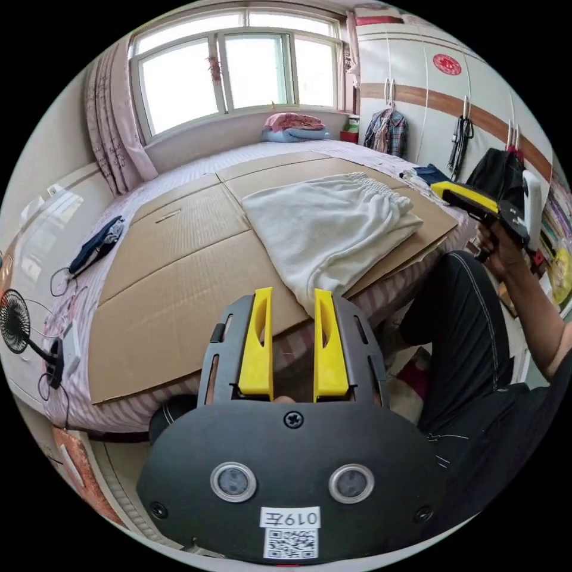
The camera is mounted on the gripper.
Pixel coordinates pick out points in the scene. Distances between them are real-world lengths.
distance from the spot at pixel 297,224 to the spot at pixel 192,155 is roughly 253.0 cm
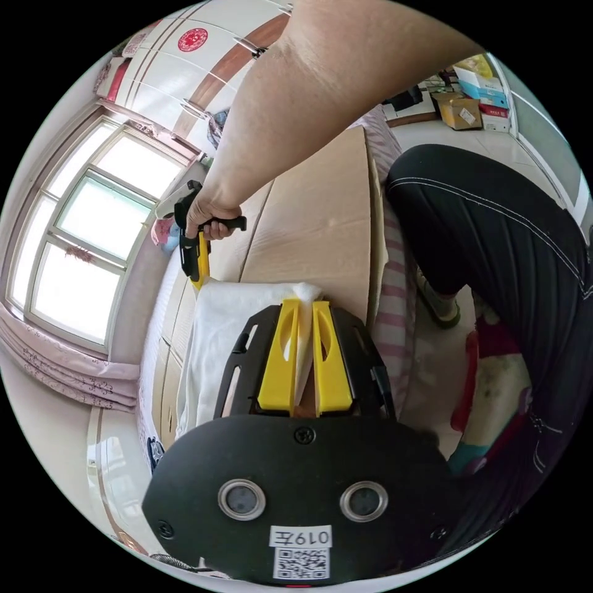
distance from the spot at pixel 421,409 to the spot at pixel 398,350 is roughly 77.7 cm
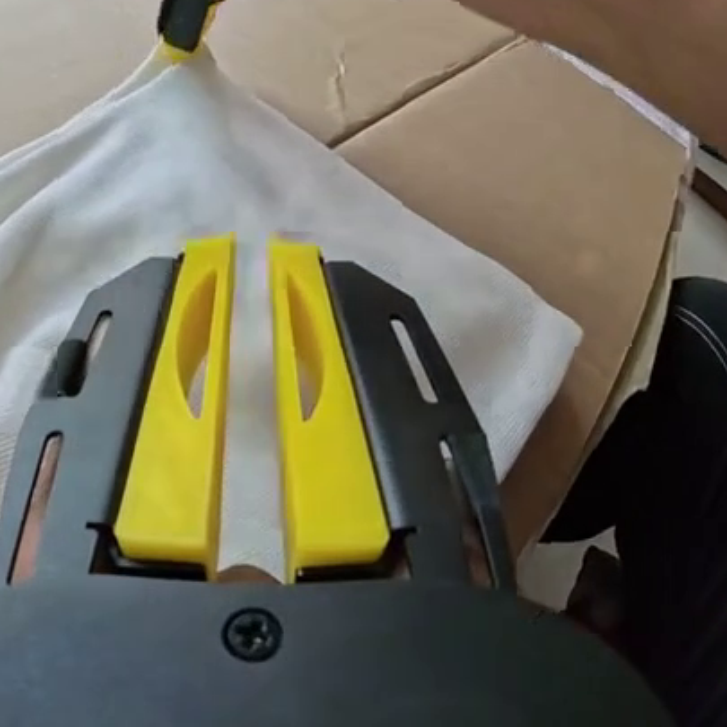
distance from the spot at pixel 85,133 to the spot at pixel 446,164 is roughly 34.1 cm
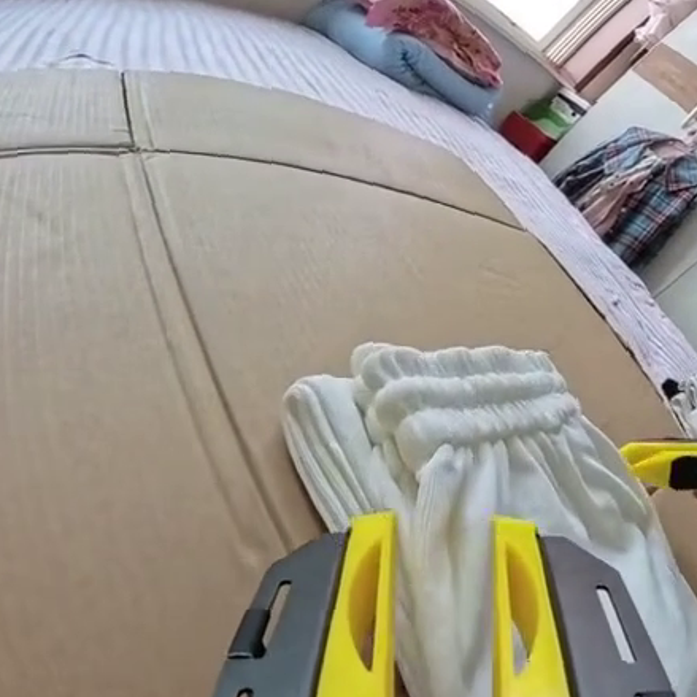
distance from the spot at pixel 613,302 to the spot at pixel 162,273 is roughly 118.9 cm
